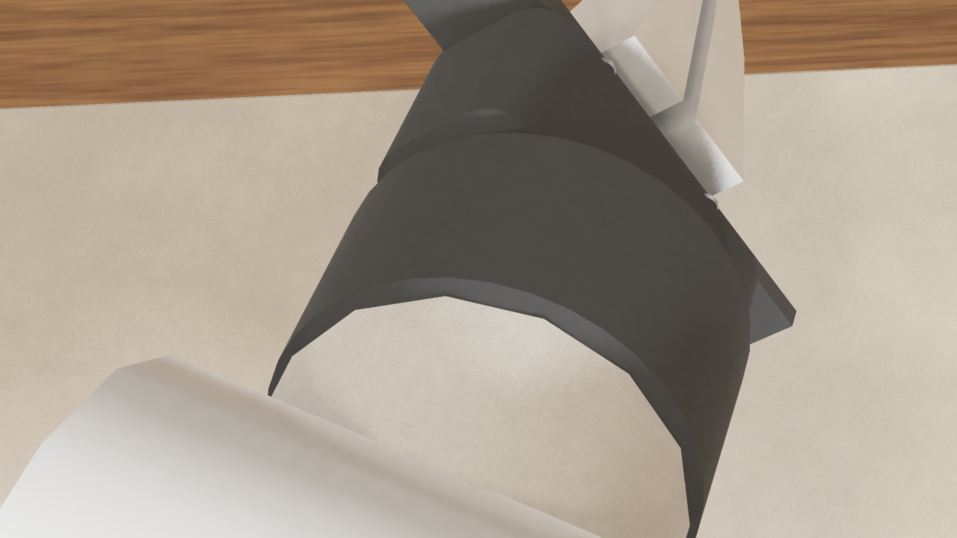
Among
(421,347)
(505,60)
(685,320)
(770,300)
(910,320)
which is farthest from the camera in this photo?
(910,320)

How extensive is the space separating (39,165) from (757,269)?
0.258m

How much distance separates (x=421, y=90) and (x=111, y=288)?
0.220 meters

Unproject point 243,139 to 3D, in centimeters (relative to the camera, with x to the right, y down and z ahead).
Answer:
(-6.3, -3.5, 71.5)

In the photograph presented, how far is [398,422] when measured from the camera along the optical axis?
1.292 ft

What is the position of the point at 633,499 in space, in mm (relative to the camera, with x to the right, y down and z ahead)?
(23, 35, 406)

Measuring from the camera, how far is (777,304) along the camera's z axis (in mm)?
519

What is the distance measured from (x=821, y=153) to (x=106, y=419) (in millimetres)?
377

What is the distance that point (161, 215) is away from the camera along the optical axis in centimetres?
70.1

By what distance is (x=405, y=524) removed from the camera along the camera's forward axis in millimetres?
363

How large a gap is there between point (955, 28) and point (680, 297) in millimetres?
1410

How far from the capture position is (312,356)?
424mm

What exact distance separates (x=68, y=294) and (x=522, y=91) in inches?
9.93

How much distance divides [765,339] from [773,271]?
0.068 feet

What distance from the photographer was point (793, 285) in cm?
69.2

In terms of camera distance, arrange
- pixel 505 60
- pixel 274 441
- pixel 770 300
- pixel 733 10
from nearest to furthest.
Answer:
pixel 274 441 < pixel 505 60 < pixel 770 300 < pixel 733 10

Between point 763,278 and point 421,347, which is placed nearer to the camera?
point 421,347

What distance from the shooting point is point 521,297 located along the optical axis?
41.8 cm

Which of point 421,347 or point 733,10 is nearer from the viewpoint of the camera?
point 421,347

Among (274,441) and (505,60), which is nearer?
(274,441)

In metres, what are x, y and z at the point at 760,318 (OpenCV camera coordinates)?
(0.055, 0.010, 0.521)

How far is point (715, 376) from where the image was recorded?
44.0 centimetres

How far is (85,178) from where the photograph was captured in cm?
70.8
